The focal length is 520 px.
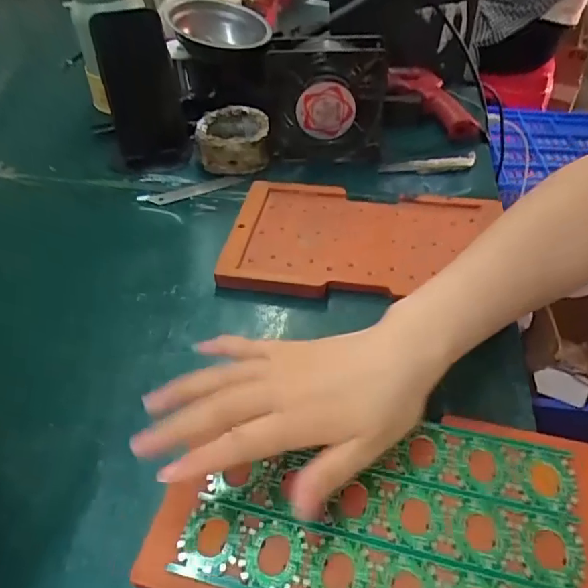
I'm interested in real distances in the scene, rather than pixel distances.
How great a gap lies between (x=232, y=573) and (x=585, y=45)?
7.447 feet

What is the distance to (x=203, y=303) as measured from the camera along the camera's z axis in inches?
16.60

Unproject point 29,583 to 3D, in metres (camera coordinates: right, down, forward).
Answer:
(-0.143, 0.157, 0.282)

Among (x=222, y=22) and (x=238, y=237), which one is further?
(x=222, y=22)

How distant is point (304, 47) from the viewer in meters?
0.504

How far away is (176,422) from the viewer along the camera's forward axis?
0.884 feet

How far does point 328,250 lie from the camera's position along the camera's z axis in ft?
1.483

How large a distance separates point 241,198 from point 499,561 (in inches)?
15.21

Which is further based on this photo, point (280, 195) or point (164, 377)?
point (280, 195)

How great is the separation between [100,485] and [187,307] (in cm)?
14.8

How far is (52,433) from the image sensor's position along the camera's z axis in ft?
1.117

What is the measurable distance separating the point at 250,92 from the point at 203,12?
109 millimetres

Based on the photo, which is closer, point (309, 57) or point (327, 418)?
point (327, 418)

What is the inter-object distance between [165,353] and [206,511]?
13.1 cm

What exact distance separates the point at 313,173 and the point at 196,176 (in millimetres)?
126

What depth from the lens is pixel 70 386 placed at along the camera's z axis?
14.50 inches

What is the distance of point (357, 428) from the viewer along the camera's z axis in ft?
0.903

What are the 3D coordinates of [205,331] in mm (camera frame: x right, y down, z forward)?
(-67, 28, 399)

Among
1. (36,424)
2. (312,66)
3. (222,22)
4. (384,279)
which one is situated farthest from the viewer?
(222,22)

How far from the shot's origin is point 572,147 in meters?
1.248

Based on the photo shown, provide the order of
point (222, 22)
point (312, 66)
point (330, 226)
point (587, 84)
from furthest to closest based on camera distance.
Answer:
point (587, 84), point (222, 22), point (312, 66), point (330, 226)

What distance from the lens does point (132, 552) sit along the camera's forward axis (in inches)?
11.39

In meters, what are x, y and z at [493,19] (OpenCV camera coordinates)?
(0.487, -0.670, 1.276)
